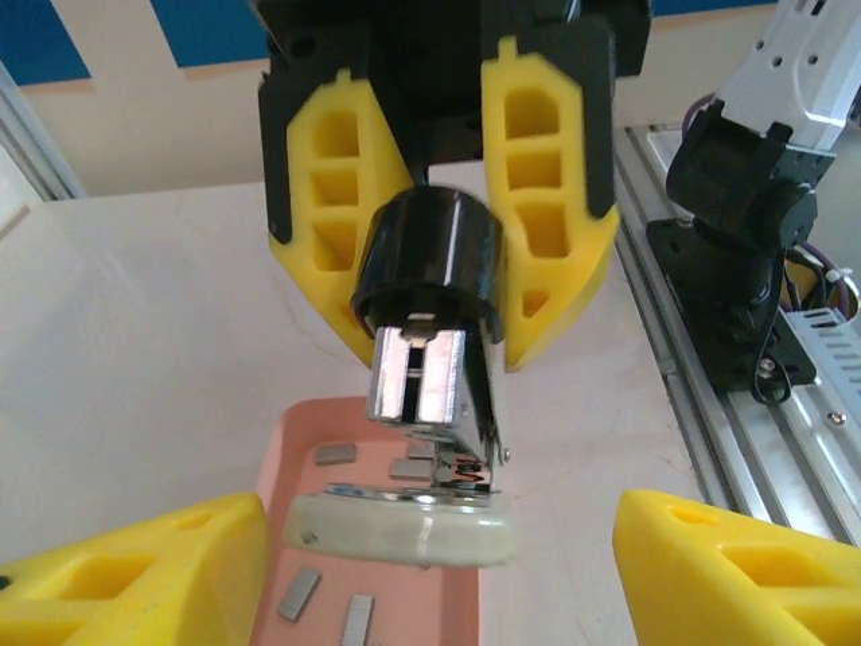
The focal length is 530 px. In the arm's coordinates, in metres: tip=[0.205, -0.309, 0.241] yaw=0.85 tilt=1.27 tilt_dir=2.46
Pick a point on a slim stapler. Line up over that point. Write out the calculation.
Slim stapler: at (428, 404)
Where the gripper would land: below the picture
Offset right in the picture ≈ 0.001 m
Offset up in the picture ≈ 0.010 m
Picture right, in the arm's axes = (cos(yaw), sin(yaw)) = (cos(0.85), sin(0.85)) = (0.660, 0.751)
Picture up, in the arm's axes = (-sin(yaw), cos(yaw)) = (-0.751, 0.660)
Move = offset right · picture right + offset up · picture up = 0.001 · (0.660, 0.751) + 0.010 · (-0.751, 0.660) = (-0.007, 0.007) m
Target = tip + move = (0.205, -0.309) + (-0.007, 0.007) = (0.198, -0.302) m
Distance to move = √((-0.007)² + 0.007²) = 0.010 m
Lined up before the move (within 0.02 m)? 0.010 < 0.02, so yes
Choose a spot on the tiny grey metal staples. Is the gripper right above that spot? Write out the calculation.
Tiny grey metal staples: at (299, 594)
Where the gripper would land: below the picture
Offset right in the picture ≈ -0.110 m
Offset up in the picture ≈ 0.069 m
Picture right, in the arm's axes = (cos(yaw), sin(yaw)) = (cos(0.85), sin(0.85)) = (0.660, 0.751)
Picture up, in the arm's axes = (-sin(yaw), cos(yaw)) = (-0.751, 0.660)
Move = offset right · picture right + offset up · picture up = -0.110 · (0.660, 0.751) + 0.069 · (-0.751, 0.660) = (-0.124, -0.037) m
Target = tip + move = (0.205, -0.309) + (-0.124, -0.037) = (0.081, -0.346) m
Distance to move = √((-0.124)² + (-0.037)²) = 0.129 m
Lined up (within 0.02 m)? 0.129 ≥ 0.02, so no
